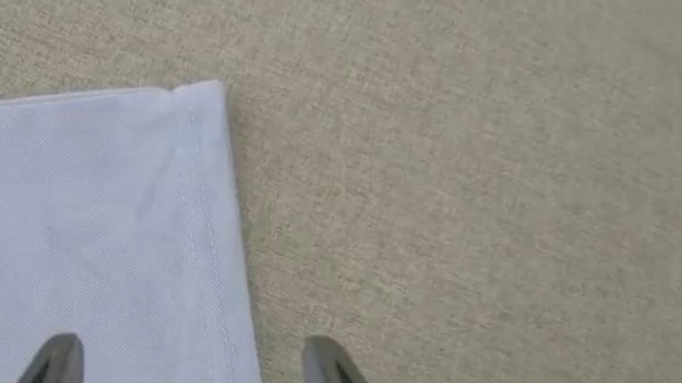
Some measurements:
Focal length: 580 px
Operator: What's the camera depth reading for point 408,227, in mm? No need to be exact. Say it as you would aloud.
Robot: two hundred nineteen millimetres
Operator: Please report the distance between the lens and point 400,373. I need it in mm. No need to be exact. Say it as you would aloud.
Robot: two hundred two millimetres
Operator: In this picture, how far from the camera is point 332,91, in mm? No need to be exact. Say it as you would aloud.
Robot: two hundred twenty-seven millimetres
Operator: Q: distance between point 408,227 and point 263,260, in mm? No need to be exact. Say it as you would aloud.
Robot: fifty-four millimetres
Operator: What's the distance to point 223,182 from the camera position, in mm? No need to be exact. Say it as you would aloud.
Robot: two hundred one millimetres
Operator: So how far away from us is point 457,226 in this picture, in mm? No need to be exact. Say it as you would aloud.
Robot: two hundred twenty-six millimetres
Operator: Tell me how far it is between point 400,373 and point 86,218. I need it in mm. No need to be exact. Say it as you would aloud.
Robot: one hundred nineteen millimetres
